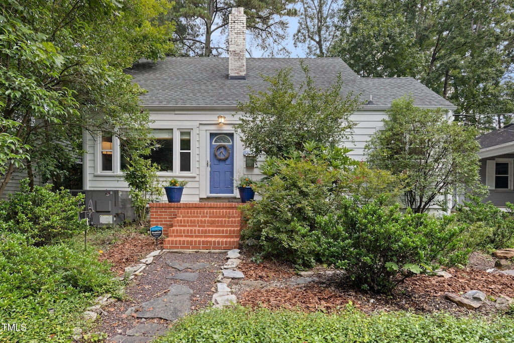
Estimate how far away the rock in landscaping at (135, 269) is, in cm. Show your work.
Opposite edges: (124, 271), (145, 266)
Actual size ≈ 30.9 cm
Size in the image = √((145 - 124)² + (271 - 266)²) = 22 px
Focal length ≈ 280 px
Distance = focal length × actual size / size in the image = 280 × 30.9 / 22 = 393.3 cm
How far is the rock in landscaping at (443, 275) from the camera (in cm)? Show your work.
Opposite edges: (434, 272), (451, 276)
Actual size ≈ 24.1 cm
Size in the image = √((451 - 434)² + (276 - 272)²) = 17 px
Distance = focal length × actual size / size in the image = 280 × 24.1 / 17 = 396.9 cm
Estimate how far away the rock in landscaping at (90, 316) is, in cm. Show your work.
Opposite edges: (82, 314), (97, 316)
Actual size ≈ 13.9 cm
Size in the image = √((97 - 82)² + (316 - 314)²) = 15 px
Distance = focal length × actual size / size in the image = 280 × 13.9 / 15 = 259.5 cm
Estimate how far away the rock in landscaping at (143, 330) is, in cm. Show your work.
Opposite edges: (127, 330), (166, 330)
Actual size ≈ 34.6 cm
Size in the image = 166 - 127 = 39 px
Distance = focal length × actual size / size in the image = 280 × 34.6 / 39 = 248.4 cm
